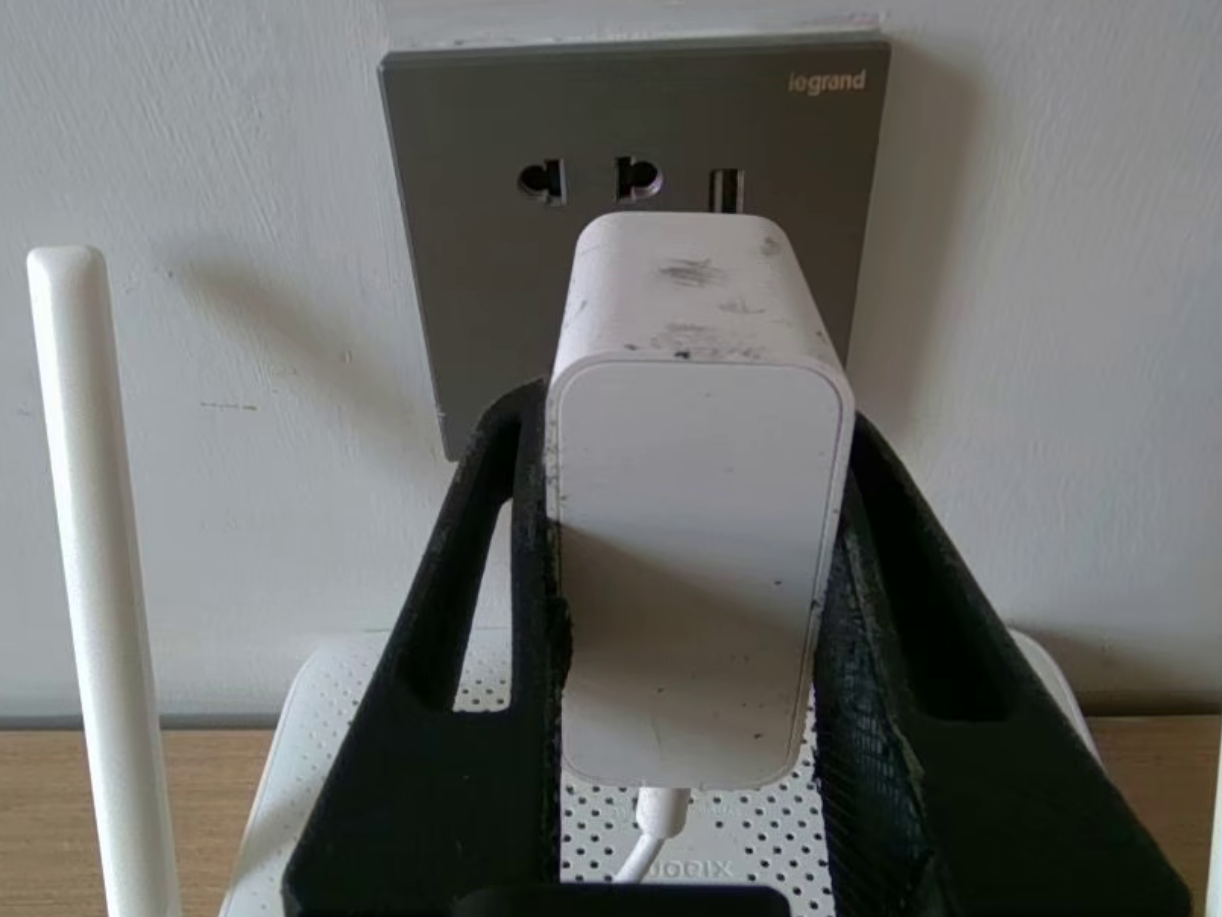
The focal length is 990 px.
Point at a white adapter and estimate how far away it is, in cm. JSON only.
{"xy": [699, 389], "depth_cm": 9.3}
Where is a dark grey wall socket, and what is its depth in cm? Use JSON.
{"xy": [550, 134], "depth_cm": 16.2}
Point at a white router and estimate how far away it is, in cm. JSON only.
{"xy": [765, 829], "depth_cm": 23.4}
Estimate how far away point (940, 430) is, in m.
0.207
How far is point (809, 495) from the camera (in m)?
0.099
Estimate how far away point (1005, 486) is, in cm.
21.5
